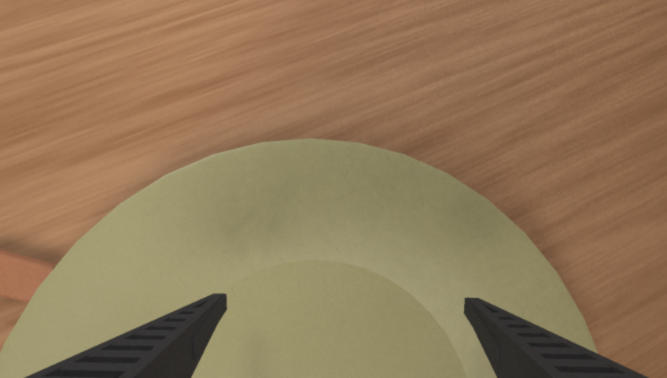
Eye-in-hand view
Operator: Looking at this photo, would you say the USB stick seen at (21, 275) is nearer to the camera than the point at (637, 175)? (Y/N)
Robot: Y
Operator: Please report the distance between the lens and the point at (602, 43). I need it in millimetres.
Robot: 231 mm or so.
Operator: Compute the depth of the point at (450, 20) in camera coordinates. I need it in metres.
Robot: Somewhere near 0.225 m.
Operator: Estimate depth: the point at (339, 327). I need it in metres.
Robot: I'd say 0.179 m.
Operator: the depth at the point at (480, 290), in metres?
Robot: Estimated at 0.181 m.
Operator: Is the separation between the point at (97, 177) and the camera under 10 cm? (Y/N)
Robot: N
